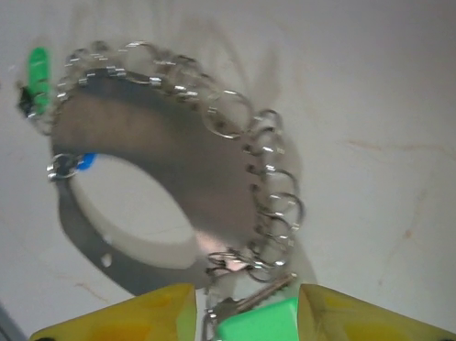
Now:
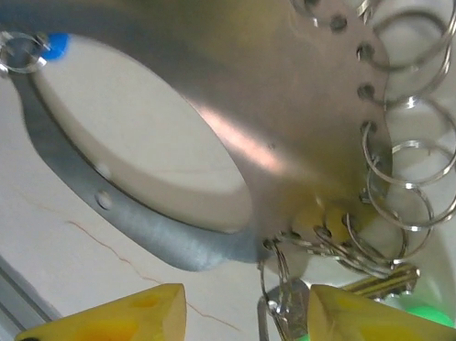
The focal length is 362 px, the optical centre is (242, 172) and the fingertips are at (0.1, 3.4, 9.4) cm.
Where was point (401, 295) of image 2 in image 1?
[283, 290]
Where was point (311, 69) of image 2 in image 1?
[223, 160]
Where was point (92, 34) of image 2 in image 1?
[110, 152]
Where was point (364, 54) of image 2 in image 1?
[247, 149]
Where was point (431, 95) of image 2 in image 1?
[282, 168]
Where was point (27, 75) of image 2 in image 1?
[65, 179]
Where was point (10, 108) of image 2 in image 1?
[49, 205]
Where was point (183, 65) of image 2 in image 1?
[160, 166]
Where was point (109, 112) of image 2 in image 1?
[115, 199]
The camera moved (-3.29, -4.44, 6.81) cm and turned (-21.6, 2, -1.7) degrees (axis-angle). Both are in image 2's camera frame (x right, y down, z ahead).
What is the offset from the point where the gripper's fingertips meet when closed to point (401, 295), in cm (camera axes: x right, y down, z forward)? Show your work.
Match in image 1: (283, 290)
Lens distortion: small
With the camera's turn undone = (283, 290) rotated by (21.6, -2, 1.7) degrees = (267, 150)
Shift in y = 150 - 295 = -145 px
Pixels from centre = 150 - 172 = -22 px
Depth = (focal length * move down - pixels from centre * move ahead) / shift = (362 * (-4.44) - (-22) * 6.81) / (-145) = (-1607.28 - (-149.82)) / (-145) = -1457.46 / (-145) = 10.1 cm
Right of the camera = (x - centre x) * depth / focal length = (401 - 242) * 10.1 / 362 = 4.4 cm
Down from the camera = (y - centre y) * depth / focal length = (295 - 172) * 10.1 / 362 = 3.4 cm
Offset = (right, down, depth) - fingertips = (4.4, 3.4, 10.1) - (0.1, 3.4, 9.4) = (4.3, 0.0, 0.7) cm
Between the fingers? maybe
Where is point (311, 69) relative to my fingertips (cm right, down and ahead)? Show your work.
Match in image 1: (223, 160)
Lens distortion: small
With the camera's turn undone = (223, 160) rotated by (21.6, -2, 1.7) degrees = (210, 14)
Shift in x = 210 - 311 = -101 px
Pixels from centre = 210 - 242 = -32 px
Depth = (focal length * move right - pixels from centre * move ahead) / shift = (362 * (-3.29) - (-32) * 6.81) / (-101) = (-1190.98 - (-217.92)) / (-101) = -973.06 / (-101) = 9.6 cm
Right of the camera = (x - centre x) * depth / focal length = (311 - 242) * 9.6 / 362 = 1.8 cm
Down from the camera = (y - centre y) * depth / focal length = (69 - 172) * 9.6 / 362 = -2.7 cm
Offset = (right, down, depth) - fingertips = (1.8, -2.7, 9.6) - (0.1, 3.4, 9.4) = (1.7, -6.1, 0.2) cm
Between the fingers? no
